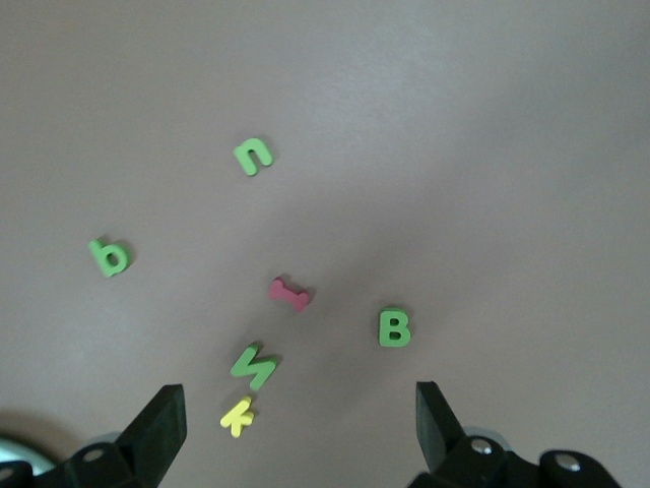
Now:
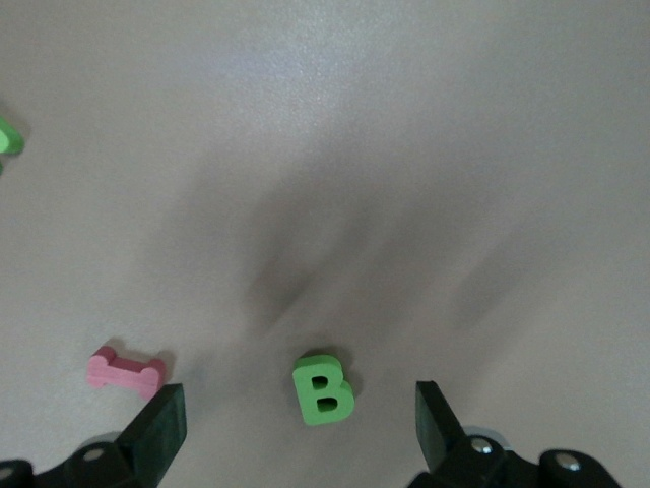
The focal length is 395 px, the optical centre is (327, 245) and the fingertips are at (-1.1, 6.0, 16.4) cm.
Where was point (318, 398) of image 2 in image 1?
[391, 331]
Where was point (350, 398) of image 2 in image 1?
[409, 334]
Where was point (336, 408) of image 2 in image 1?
[399, 338]
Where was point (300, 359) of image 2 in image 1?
[384, 307]
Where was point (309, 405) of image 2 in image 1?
[384, 334]
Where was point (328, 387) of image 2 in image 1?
[398, 326]
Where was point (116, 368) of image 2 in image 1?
[286, 290]
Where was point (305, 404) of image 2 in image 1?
[382, 333]
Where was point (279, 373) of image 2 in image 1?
[371, 313]
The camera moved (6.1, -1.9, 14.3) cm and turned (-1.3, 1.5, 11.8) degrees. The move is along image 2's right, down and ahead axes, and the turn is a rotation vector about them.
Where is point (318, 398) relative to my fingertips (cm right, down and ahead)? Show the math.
Same point in image 1: (391, 331)
Lens distortion: small
Without the rotation = (391, 331) rotated by (1.3, -1.5, -11.8) degrees = (395, 308)
Parallax in y = 308 − 398 = -90 px
Pixels from centre = 308 − 245 = 63 px
Depth = (focal length × move down − pixels from centre × move ahead) / parallax = (395 × (-1.9) − 63 × 14.3) / (-90) = (-750.5 − 900.9) / (-90) = -1651.4 / (-90) = 18.3 cm
Right of the camera = (x − centre x) × depth / focal length = (318 − 327) × 18.3 / 395 = -0.4 cm
Down from the camera = (y − centre y) × depth / focal length = (398 − 245) × 18.3 / 395 = 7.1 cm
From the fingertips = (right, down, depth) − fingertips = (-0.4, 7.1, 18.3) − (-1.1, 6.0, 16.4) = (0.7, 1.1, 1.9) cm
Between the fingers? no
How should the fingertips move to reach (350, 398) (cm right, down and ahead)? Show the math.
Same point in image 1: (409, 334)
Lens distortion: small
Without the rotation = (409, 334) rotated by (1.3, -1.5, -11.8) degrees = (413, 307)
Parallax in y = 307 − 398 = -91 px
Pixels from centre = 307 − 245 = 62 px
Depth = (focal length × move down − pixels from centre × move ahead) / parallax = (395 × (-1.9) − 62 × 14.3) / (-91) = (-750.5 − 886.6) / (-91) = -1637.1 / (-91) = 18.0 cm
Right of the camera = (x − centre x) × depth / focal length = (350 − 327) × 18.0 / 395 = 1.0 cm
Down from the camera = (y − centre y) × depth / focal length = (398 − 245) × 18.0 / 395 = 7.0 cm
From the fingertips = (right, down, depth) − fingertips = (1.0, 7.0, 18.0) − (-1.1, 6.0, 16.4) = (2.1, 1.0, 1.6) cm
Between the fingers? maybe
